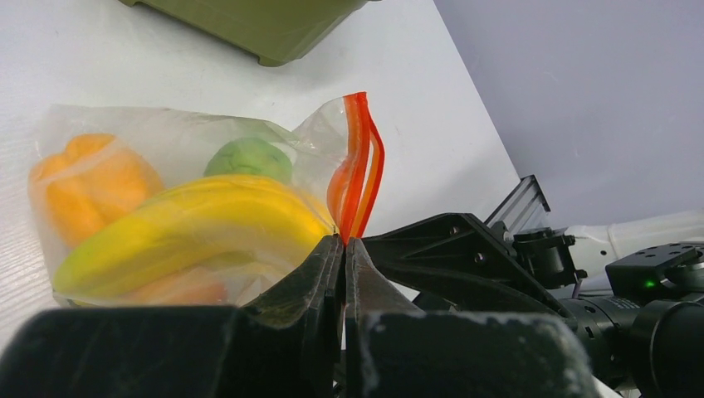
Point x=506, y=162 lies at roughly 75.4 centimeters from the camera.
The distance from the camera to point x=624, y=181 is 70.1 centimeters.
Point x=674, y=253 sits 24.1 centimeters from the camera.
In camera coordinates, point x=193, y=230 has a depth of 21.2 centimeters.
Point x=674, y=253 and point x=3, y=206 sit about 46.7 centimeters from each other.
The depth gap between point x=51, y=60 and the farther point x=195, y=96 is 7.0 centimeters.
